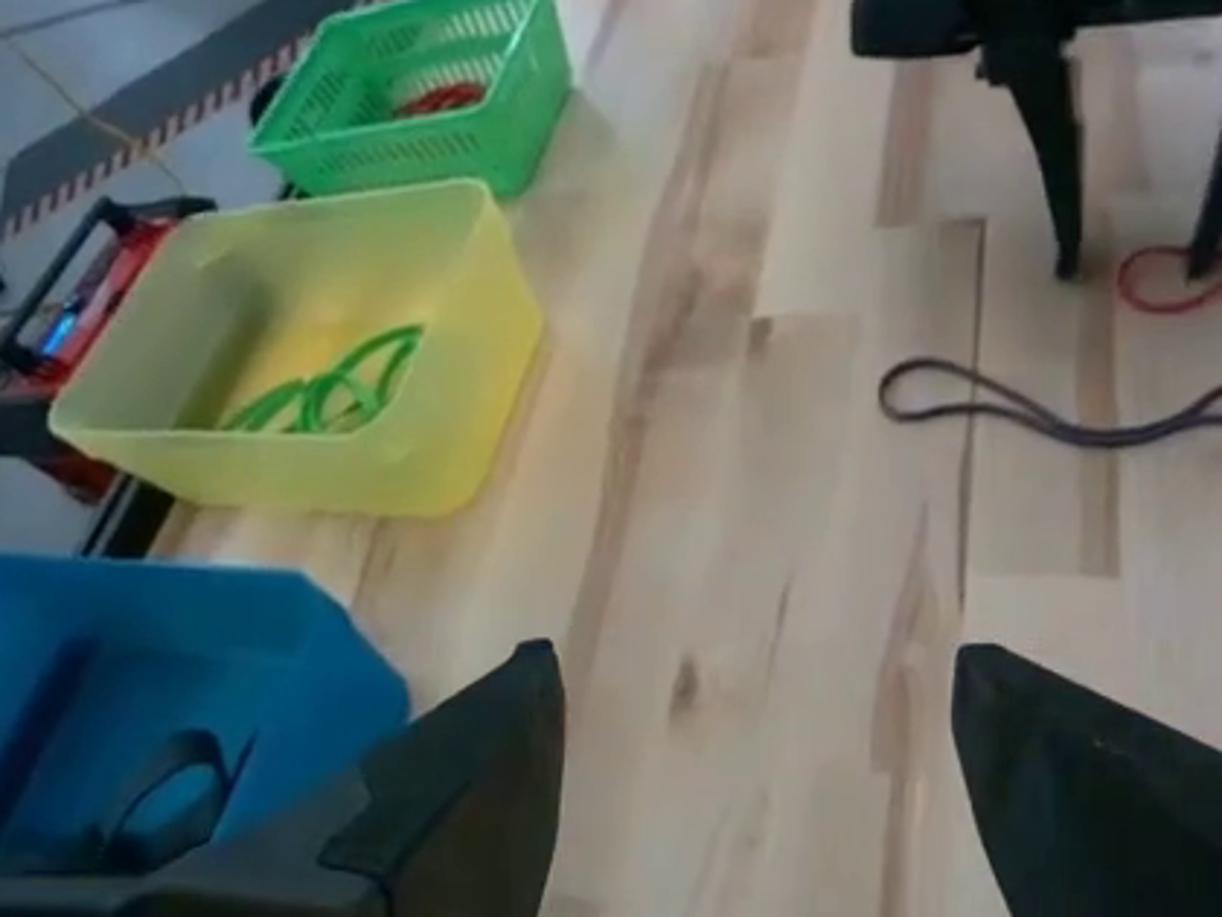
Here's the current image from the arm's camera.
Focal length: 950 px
After a top-bottom mirror of this image, would the yellow basket at (277, 280) sit in the right or left half?
=> Left
Suppose two grippers wait at opposite side edges of the image. Which one, left or right, has the shorter reach to the yellow basket at (277, 280)?
=> Left
